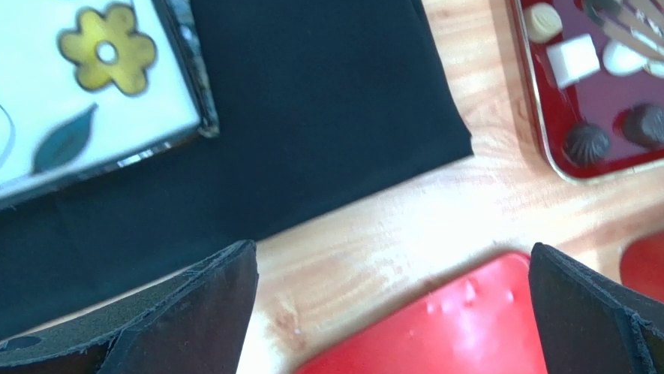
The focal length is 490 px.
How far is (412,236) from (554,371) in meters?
0.20

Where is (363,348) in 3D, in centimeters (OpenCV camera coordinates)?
(2.1, 10.3, 30.8)

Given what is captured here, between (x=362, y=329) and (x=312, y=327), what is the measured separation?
0.103ft

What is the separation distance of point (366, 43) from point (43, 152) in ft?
0.60

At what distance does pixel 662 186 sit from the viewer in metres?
0.33

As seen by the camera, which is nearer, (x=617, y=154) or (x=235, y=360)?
(x=235, y=360)

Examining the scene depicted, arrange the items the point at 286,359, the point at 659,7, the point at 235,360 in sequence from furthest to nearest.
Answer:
1. the point at 286,359
2. the point at 659,7
3. the point at 235,360

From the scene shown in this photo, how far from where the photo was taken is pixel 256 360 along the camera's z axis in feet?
0.99

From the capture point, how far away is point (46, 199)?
278mm

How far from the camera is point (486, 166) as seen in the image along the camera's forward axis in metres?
0.32

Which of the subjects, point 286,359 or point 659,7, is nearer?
point 659,7

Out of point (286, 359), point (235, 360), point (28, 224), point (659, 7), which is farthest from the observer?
point (286, 359)

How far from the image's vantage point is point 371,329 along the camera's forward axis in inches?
12.13

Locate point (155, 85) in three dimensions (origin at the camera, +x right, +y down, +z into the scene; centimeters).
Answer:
(-9.2, -5.4, 27.1)

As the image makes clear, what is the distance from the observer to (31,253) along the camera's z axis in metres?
0.28

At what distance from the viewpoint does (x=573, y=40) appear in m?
0.30

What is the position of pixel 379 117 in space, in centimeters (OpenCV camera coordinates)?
(2.9, -4.2, 29.3)

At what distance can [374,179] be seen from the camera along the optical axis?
0.29m

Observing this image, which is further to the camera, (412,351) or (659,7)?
(412,351)

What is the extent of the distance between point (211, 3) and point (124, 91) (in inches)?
2.73

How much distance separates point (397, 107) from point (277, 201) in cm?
9.0

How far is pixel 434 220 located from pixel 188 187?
0.15m

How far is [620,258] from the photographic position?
1.074ft
